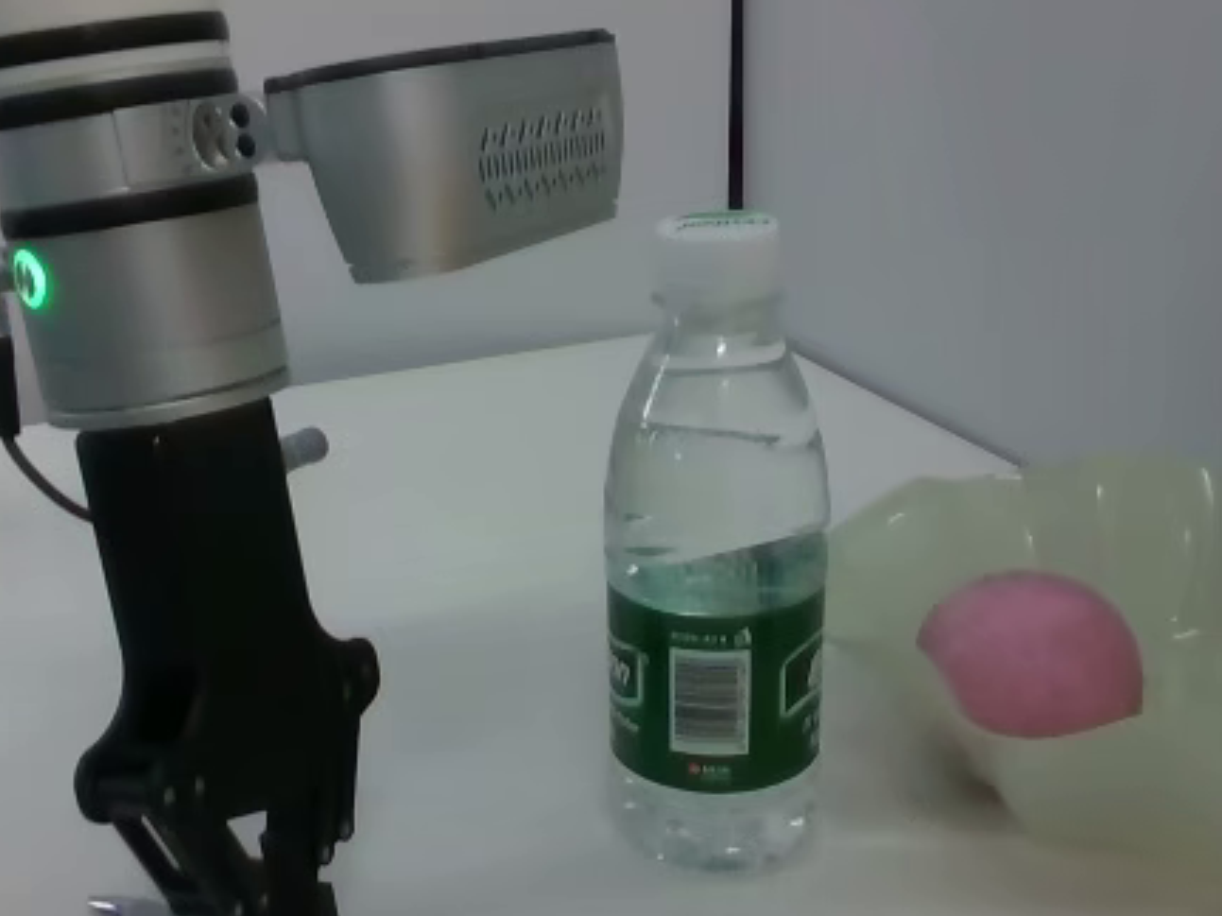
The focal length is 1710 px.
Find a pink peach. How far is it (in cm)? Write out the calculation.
Location: (1030, 653)
Endpoints: (946, 681), (1127, 626)
Apparent size = sqrt((1127 - 946)^2 + (681 - 626)^2) = 189 px
Actual size ≈ 5.6 cm
Distance from the camera = focal length * actual size / apparent size = 1710 * 5.6 / 189 = 50.7 cm
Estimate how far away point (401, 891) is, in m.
0.49
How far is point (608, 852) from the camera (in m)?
0.50
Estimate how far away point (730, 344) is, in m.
0.43
